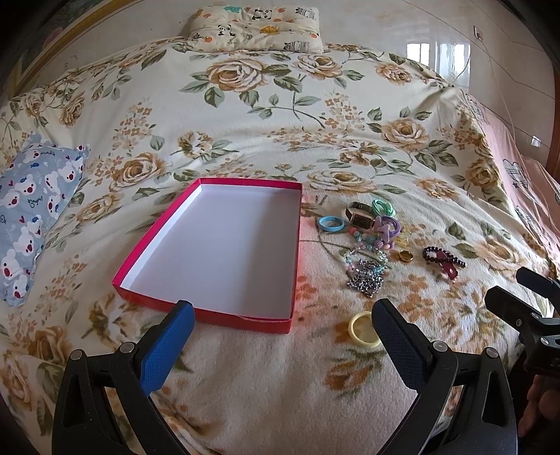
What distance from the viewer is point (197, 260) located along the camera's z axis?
0.270 meters

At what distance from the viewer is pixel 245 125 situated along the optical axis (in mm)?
541

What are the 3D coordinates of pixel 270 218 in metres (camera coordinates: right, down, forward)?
(-0.021, -0.035, 0.348)

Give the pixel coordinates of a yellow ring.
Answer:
[362,329]

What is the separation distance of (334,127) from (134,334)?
683mm

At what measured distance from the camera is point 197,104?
0.482 m

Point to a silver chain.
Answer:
(366, 280)

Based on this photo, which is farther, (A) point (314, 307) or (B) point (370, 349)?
(A) point (314, 307)

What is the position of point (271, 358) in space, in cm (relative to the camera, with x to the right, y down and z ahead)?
(-1.2, 10.8, 17.7)

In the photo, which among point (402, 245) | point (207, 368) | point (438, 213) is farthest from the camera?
point (438, 213)

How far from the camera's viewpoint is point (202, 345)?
0.187 metres

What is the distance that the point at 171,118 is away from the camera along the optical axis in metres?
0.474

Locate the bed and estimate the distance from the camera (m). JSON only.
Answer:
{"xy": [265, 126], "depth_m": 0.552}

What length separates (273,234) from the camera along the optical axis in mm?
317

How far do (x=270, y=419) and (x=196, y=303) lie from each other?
14.4 centimetres

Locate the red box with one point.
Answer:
(294,241)

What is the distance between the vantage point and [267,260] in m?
0.276

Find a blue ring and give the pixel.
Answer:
(330, 224)

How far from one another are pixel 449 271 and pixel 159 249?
1.371 feet

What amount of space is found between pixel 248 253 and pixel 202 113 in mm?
464

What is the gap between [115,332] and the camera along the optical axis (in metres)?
0.183

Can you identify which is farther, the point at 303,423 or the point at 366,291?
the point at 366,291
